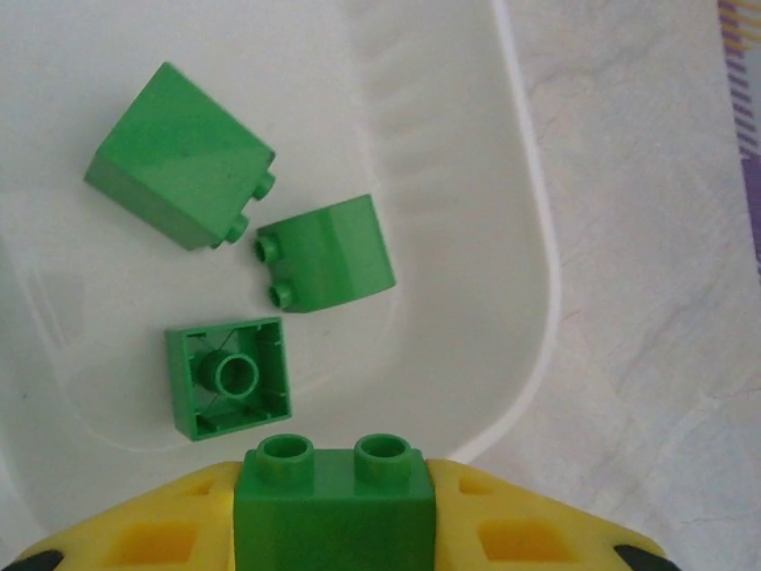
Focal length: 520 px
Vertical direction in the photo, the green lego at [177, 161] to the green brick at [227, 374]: down.
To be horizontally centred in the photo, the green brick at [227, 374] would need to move right.
